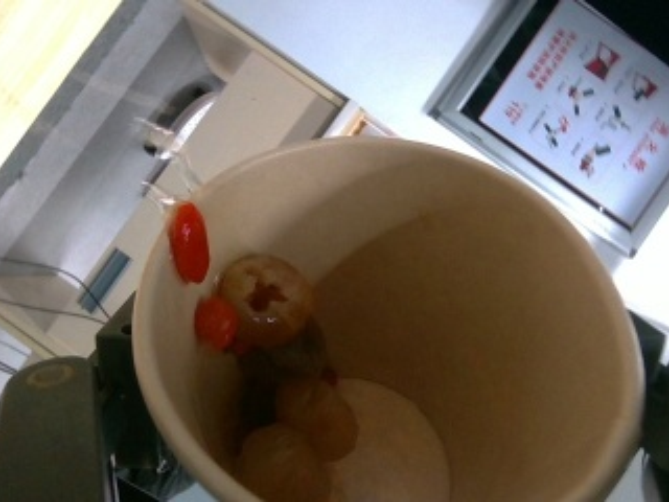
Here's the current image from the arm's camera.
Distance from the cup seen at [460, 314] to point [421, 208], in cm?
2.9 cm.

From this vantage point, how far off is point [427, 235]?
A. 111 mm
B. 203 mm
A. 111 mm

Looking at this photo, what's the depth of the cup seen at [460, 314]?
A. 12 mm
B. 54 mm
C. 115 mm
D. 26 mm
C. 115 mm

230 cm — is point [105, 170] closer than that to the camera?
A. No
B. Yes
B. Yes

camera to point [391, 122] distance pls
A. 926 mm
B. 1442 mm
B. 1442 mm

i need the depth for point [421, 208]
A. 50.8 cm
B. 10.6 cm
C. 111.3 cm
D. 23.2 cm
B. 10.6 cm

